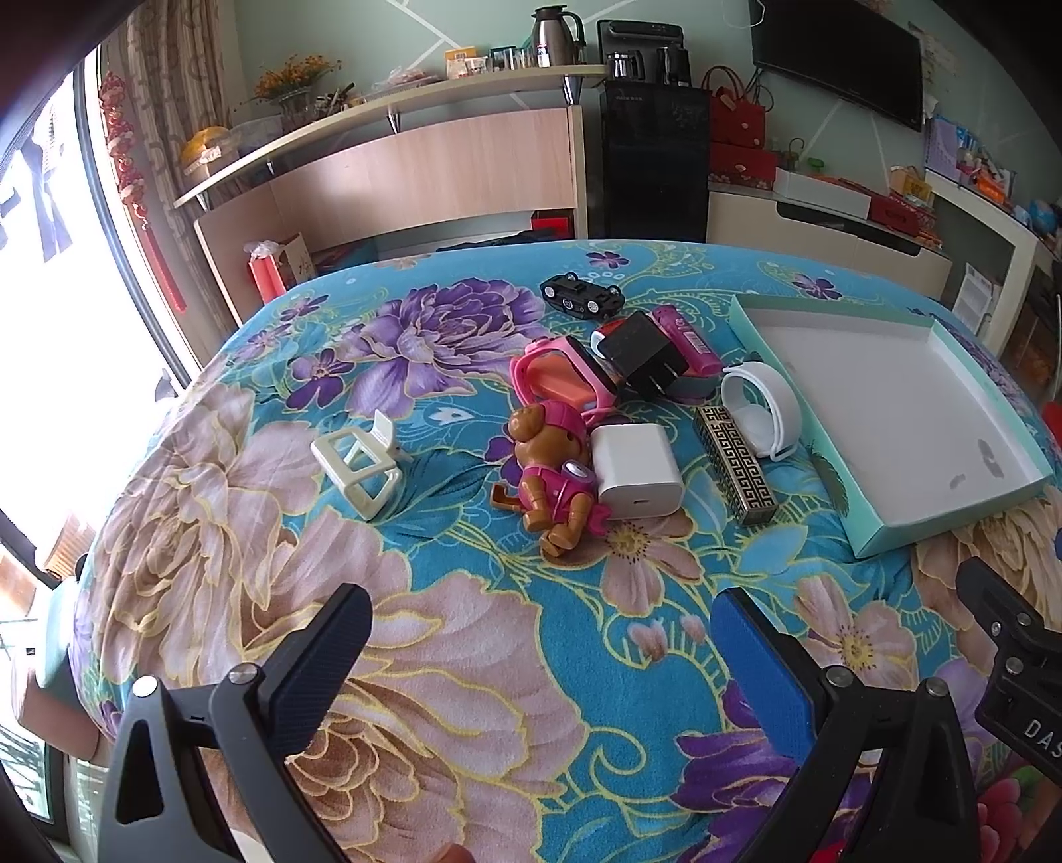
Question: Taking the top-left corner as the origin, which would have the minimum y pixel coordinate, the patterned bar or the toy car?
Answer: the toy car

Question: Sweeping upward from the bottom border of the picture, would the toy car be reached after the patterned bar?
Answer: yes

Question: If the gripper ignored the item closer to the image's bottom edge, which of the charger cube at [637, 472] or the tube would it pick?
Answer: the tube

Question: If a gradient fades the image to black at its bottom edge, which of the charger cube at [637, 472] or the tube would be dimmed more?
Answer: the charger cube

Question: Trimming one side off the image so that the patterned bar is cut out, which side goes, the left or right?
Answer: right

